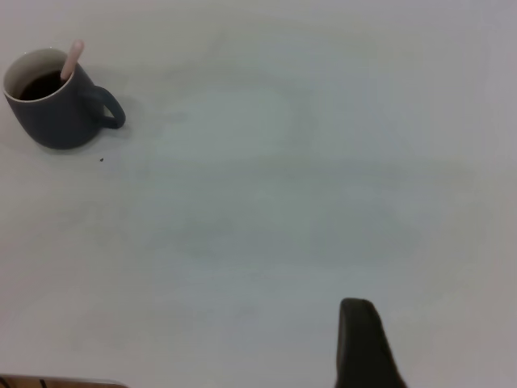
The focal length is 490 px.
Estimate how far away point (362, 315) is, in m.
0.12
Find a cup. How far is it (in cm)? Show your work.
Pixel: (55, 117)
Edge pixels: (28, 133), (87, 75)
Size in pixels = sqrt((87 - 28)^2 + (133 - 75)^2) = 83 px
Physical size: about 9.6 cm
Distance = focal length * physical size / size in pixels = 490 * 9.6 / 83 = 56.7 cm
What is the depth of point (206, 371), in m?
0.46
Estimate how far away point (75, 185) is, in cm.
56.7
